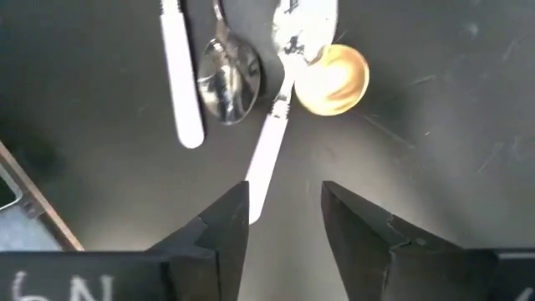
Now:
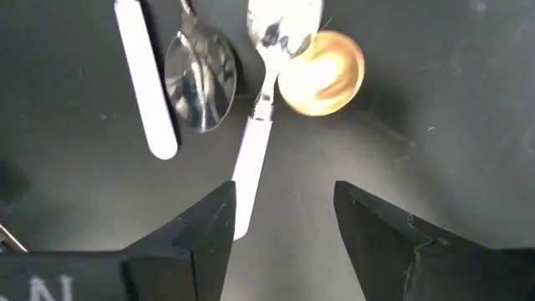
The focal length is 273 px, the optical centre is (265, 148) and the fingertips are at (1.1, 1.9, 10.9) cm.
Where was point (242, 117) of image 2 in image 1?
[262, 114]
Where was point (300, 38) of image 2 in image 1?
[316, 49]
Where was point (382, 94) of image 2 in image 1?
[386, 99]
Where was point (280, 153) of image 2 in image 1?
[293, 147]
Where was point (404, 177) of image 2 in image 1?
[403, 176]
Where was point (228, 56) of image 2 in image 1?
[254, 59]
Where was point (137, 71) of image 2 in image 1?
[175, 70]
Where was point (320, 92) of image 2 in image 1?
[331, 94]
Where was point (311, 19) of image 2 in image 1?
[326, 32]
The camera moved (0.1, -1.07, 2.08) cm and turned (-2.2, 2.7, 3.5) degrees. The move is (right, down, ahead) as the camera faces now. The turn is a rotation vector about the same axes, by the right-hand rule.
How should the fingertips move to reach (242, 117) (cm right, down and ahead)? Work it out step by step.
Same point in image 1: (262, 114)
Lens distortion: small
With the camera's turn undone = (262, 114) rotated by (2.2, -2.7, -3.5) degrees = (247, 104)
Disparity in y = 104 − 117 = -13 px
Pixels from centre = 104 − 148 = -44 px
Depth = (focal length × move down − pixels from centre × move ahead) / disparity = (273 × (-1.07) − (-44) × 2.08) / (-13) = (-292.11 − (-91.52)) / (-13) = -200.59 / (-13) = 15.4 cm
Right of the camera = (x − centre x) × depth / focal length = (242 − 265) × 15.4 / 273 = -1.3 cm
Down from the camera = (y − centre y) × depth / focal length = (117 − 148) × 15.4 / 273 = -1.7 cm
Offset = (right, down, depth) − fingertips = (-1.3, -1.7, 15.4) − (1.1, 1.9, 10.9) = (-2.4, -3.6, 4.5) cm
If I closed now, would that point be between the fingertips? no
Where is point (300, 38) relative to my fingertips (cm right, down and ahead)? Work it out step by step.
Same point in image 1: (316, 49)
Lens distortion: small
With the camera's turn undone = (316, 49) rotated by (2.2, -2.7, -3.5) degrees = (297, 35)
Disparity in x = 297 − 300 = -3 px, too small to triangulate
Estimated depth ≈ 12.4 cm
Right of the camera = (x − centre x) × depth / focal length = (300 − 265) × 12.4 / 273 = 1.6 cm
Down from the camera = (y − centre y) × depth / focal length = (38 − 148) × 12.4 / 273 = -5.0 cm
Offset = (right, down, depth) − fingertips = (1.6, -5.0, 12.4) − (1.1, 1.9, 10.9) = (0.5, -6.9, 1.5) cm
If I closed now, would that point be between the fingertips? no
